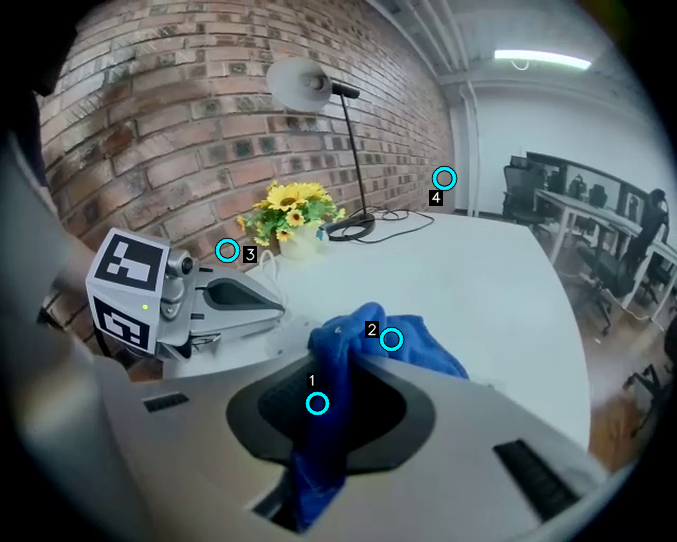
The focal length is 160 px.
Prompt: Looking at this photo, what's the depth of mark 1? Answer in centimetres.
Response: 9.0

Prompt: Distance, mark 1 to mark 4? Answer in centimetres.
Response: 258.5

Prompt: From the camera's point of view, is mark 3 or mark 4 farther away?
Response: mark 4

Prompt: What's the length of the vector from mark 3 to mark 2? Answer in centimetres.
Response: 38.7

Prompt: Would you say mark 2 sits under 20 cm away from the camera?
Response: yes

